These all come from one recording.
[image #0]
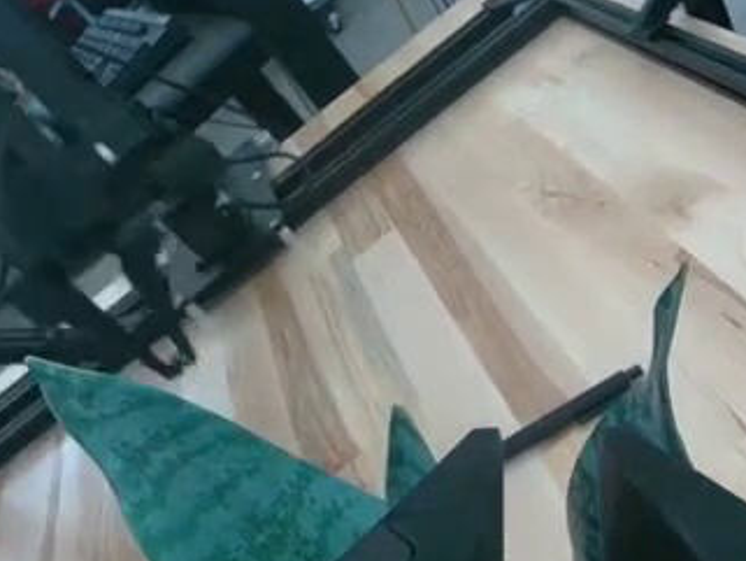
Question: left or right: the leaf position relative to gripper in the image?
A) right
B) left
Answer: B

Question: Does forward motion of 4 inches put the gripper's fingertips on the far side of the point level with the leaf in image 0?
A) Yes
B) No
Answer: A

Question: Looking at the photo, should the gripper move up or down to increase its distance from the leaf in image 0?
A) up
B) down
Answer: A

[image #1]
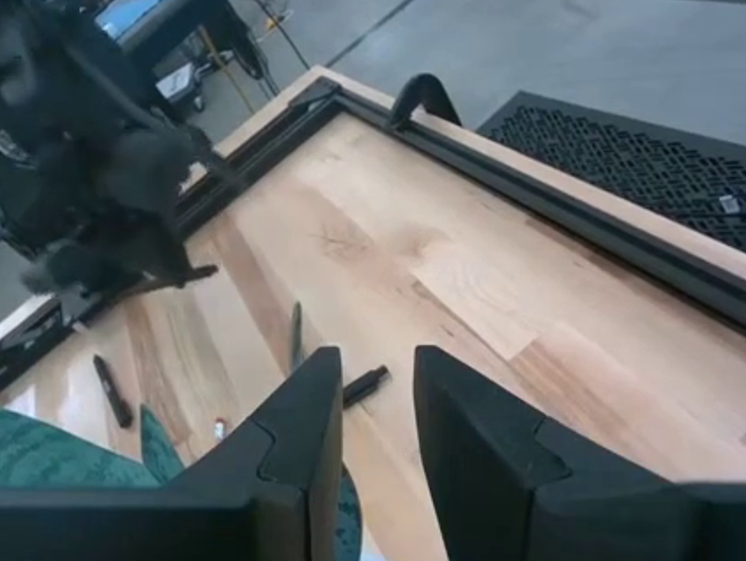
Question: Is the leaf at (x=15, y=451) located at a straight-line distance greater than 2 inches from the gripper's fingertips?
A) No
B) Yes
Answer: B

